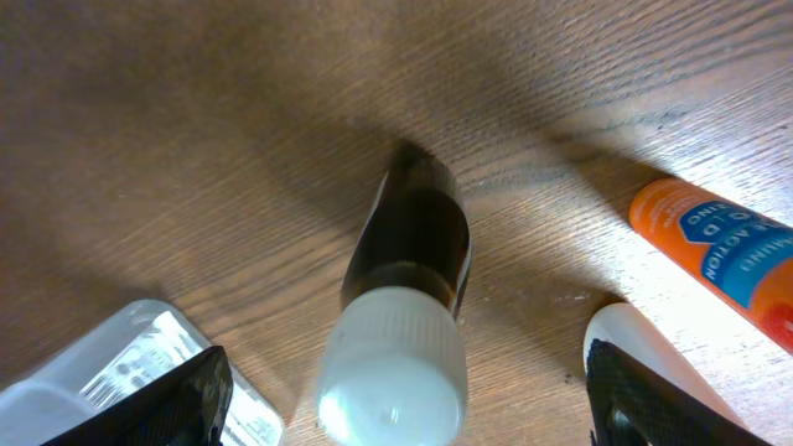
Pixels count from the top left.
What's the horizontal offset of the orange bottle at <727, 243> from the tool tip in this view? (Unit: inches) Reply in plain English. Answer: Something like 3.9 inches to the right.
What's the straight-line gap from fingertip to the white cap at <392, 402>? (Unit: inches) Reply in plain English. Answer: My estimate: 0.9 inches.
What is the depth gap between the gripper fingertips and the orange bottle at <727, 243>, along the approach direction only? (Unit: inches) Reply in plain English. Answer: The orange bottle at <727, 243>: 1.3 inches.
